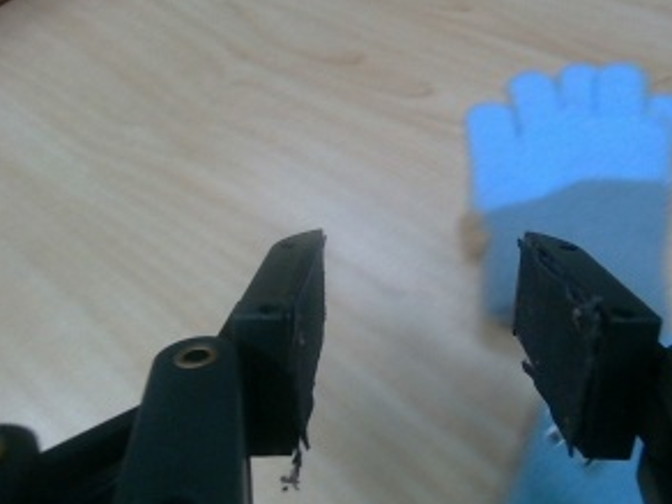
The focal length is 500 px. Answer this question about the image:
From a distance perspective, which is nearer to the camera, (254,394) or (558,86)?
(254,394)

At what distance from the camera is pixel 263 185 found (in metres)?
0.216

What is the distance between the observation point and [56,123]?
0.834 feet

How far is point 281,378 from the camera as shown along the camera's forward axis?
0.075 m

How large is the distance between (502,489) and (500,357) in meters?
0.040

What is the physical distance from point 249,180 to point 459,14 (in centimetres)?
14.4

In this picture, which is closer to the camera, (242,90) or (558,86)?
(558,86)

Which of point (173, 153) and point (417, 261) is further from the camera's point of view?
point (173, 153)

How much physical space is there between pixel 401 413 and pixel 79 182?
174 mm

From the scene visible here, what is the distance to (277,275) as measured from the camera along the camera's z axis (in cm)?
8.7

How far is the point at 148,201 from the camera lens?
22.0cm

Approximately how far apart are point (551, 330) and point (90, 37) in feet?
0.985

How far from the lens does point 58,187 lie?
0.759ft

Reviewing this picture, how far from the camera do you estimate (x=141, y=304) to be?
0.637ft

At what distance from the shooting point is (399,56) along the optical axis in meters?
0.247

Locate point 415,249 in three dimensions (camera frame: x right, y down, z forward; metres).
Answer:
(0.030, -0.001, 0.189)

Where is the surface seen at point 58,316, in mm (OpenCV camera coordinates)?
(-104, 24, 197)

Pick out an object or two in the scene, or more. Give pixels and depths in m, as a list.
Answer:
- sock (576, 171): 0.183 m
